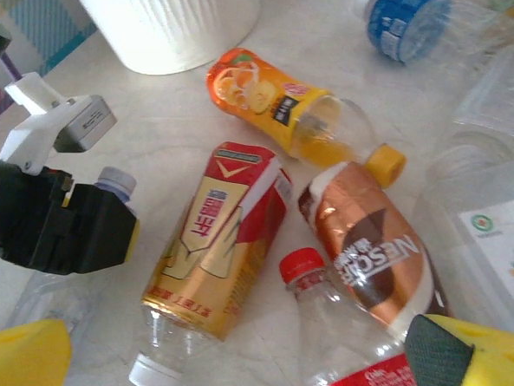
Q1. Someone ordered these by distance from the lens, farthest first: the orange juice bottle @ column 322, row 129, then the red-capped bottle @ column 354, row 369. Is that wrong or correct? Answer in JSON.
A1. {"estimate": "correct"}

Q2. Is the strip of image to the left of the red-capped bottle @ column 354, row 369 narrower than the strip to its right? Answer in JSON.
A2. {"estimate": "no"}

